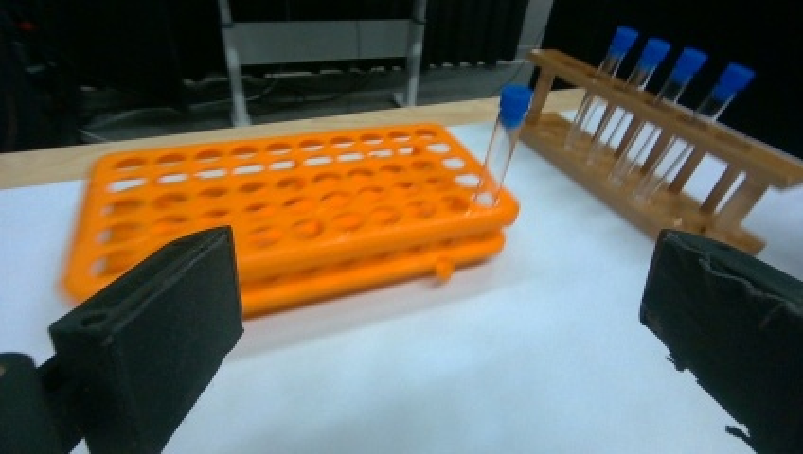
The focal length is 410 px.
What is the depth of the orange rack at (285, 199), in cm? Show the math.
True size ≈ 24.3 cm
Opposite edges: (71, 244), (518, 203)
Size in pixels = √((518 - 71)² + (244 - 203)²) = 449 px
Depth = focal length × true size / size in pixels = 410 × 24.3 / 449 = 22.2 cm
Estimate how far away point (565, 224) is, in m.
0.330
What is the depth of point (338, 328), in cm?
23.3
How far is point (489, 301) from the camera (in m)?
0.259
